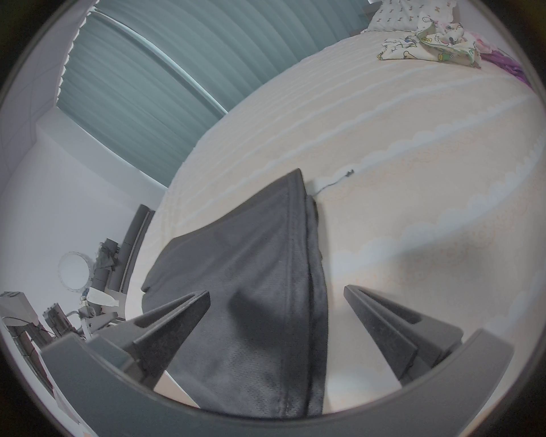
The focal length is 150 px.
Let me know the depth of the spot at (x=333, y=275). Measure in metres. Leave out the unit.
0.091
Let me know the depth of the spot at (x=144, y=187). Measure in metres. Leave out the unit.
1.706
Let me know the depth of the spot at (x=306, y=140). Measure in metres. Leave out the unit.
0.182
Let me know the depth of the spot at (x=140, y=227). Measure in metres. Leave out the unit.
1.549
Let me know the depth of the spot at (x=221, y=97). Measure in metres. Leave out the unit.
1.129
